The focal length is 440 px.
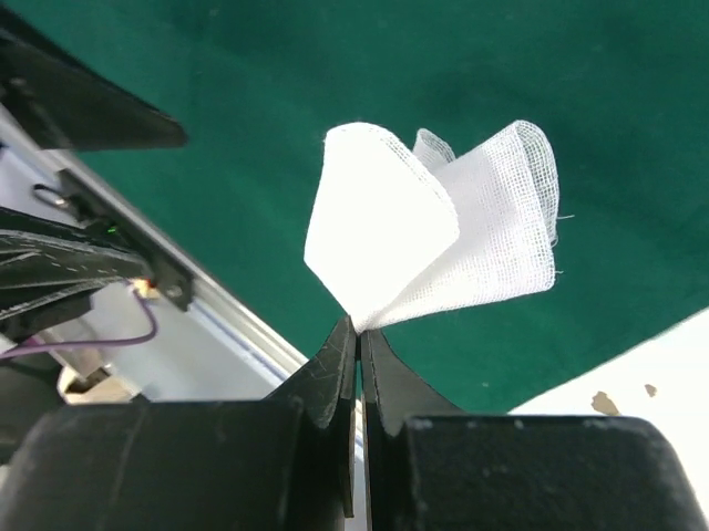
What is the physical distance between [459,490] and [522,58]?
18.1 centimetres

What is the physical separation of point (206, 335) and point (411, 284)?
1.427 feet

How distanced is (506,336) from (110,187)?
0.401 meters

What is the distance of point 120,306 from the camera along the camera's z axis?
0.619 meters

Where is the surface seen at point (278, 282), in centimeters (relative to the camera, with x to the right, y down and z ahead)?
(-6.9, 0.8, 35.8)

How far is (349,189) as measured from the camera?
0.121 m

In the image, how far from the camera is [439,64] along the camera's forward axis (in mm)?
189

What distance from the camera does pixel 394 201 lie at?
0.374 feet

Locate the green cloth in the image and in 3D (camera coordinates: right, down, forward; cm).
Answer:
(620, 121), at (9.8, -5.8, 16.4)

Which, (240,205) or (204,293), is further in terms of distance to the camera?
(204,293)

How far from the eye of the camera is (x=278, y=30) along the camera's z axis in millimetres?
225

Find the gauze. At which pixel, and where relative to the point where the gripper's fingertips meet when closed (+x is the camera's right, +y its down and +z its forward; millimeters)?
(433, 232), offset (19, -28, -39)

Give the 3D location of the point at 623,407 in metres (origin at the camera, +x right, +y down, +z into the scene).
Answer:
(0.146, 0.076, 0.243)

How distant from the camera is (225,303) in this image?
0.438 metres

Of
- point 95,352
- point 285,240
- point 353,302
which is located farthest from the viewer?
point 95,352

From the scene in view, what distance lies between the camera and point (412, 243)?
114 millimetres

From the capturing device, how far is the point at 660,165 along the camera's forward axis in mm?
165

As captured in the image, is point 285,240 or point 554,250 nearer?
point 554,250

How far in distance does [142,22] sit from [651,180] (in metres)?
0.305
